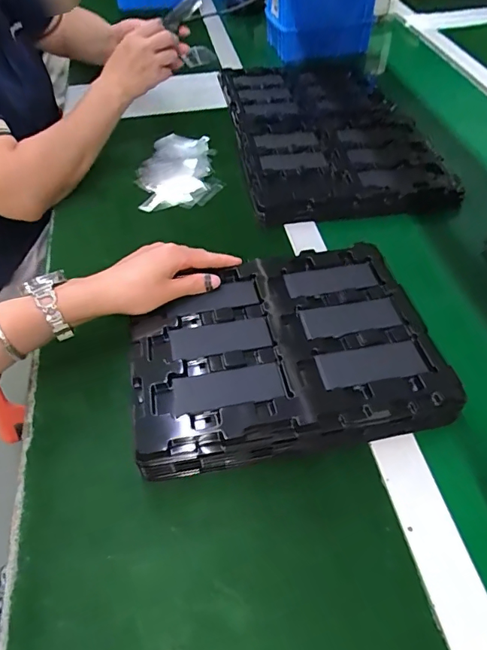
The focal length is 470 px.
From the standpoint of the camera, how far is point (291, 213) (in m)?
0.60

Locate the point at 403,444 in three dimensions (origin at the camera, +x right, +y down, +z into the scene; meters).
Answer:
(0.140, 0.105, 0.409)

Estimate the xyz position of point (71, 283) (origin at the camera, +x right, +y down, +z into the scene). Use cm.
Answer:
(-16.3, -3.9, 44.0)

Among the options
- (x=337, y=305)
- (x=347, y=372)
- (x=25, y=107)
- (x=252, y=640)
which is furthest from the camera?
(x=25, y=107)

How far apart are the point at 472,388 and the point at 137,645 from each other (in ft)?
1.27

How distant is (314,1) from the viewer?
3.009 feet

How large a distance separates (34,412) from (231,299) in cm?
21.6

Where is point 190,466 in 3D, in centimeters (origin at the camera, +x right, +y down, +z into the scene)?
(-4.3, 11.6, 38.1)

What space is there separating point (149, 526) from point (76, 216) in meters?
0.47

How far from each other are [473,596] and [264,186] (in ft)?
1.68

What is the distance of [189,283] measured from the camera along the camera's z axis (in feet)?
1.57

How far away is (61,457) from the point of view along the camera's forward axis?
0.41m

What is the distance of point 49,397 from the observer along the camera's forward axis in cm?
44.3

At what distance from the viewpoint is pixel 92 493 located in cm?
38.7

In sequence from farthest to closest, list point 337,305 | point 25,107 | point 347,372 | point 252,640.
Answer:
point 25,107
point 337,305
point 347,372
point 252,640

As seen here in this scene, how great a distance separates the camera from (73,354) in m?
0.47

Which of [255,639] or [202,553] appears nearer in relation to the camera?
[255,639]

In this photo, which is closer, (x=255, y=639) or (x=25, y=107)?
(x=255, y=639)

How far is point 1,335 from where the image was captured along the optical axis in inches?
16.34

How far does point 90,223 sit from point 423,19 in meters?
0.91

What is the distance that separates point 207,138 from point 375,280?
1.363 feet

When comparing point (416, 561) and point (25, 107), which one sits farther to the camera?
point (25, 107)

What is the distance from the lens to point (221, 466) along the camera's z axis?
39.3 cm
